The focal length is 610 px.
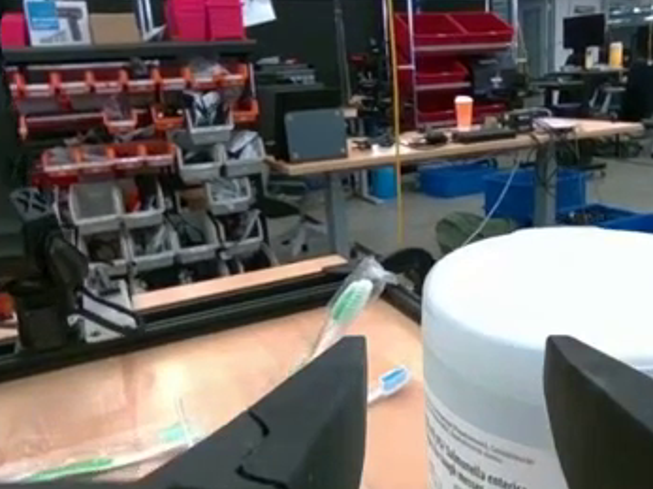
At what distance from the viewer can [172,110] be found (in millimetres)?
2174

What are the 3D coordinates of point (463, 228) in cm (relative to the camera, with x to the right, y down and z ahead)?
(73.1, -8.4, 315.7)

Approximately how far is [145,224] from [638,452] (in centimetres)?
218.3

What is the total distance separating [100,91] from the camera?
2080 millimetres

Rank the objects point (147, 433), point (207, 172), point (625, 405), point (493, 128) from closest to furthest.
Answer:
point (625, 405) → point (147, 433) → point (207, 172) → point (493, 128)

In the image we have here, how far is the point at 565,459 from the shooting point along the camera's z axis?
0.299 feet

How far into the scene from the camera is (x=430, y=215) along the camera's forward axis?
3.78 meters

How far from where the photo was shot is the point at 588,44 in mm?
4707

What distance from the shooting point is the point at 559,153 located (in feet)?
9.78

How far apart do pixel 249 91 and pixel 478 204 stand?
1.92 m

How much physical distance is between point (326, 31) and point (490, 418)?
4762mm

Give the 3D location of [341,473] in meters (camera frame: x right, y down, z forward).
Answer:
(0.002, 0.030, 0.080)

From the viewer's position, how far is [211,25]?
2.14m

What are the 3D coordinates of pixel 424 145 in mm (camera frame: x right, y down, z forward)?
(421, -419, 2562)

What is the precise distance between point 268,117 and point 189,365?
1.75 metres

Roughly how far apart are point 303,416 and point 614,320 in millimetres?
111

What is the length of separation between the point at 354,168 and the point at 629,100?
11.954 feet

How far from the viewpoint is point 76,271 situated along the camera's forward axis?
646 mm

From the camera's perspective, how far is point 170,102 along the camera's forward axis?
85.30 inches

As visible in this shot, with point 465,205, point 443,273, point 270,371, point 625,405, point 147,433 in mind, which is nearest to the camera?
point 625,405

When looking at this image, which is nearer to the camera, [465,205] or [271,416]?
[271,416]

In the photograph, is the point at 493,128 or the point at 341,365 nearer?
the point at 341,365

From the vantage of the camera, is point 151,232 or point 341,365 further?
point 151,232
